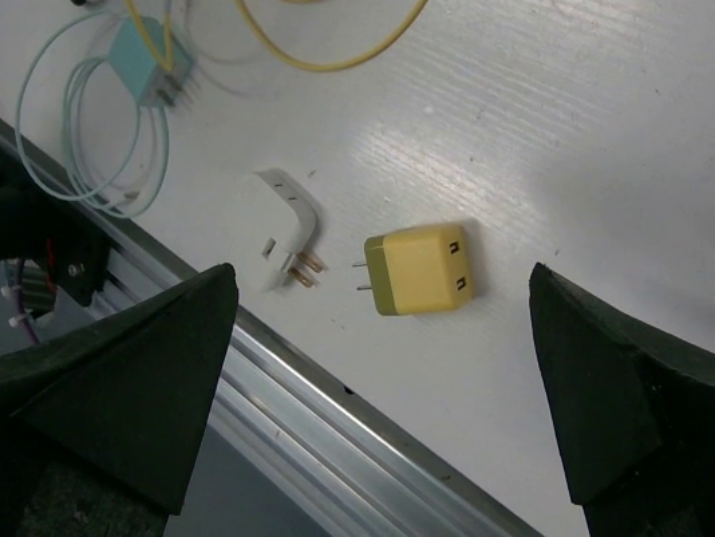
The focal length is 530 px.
Scanning the photo from the right edge inward, does the white plug located at (x=283, y=218) show up earlier than the yellow plug located at (x=419, y=269)?
Answer: no
Mirror the photo across its vertical centre line. From the white plug located at (x=283, y=218), which way is the yellow plug located at (x=419, y=269) now, right or left?
Answer: left
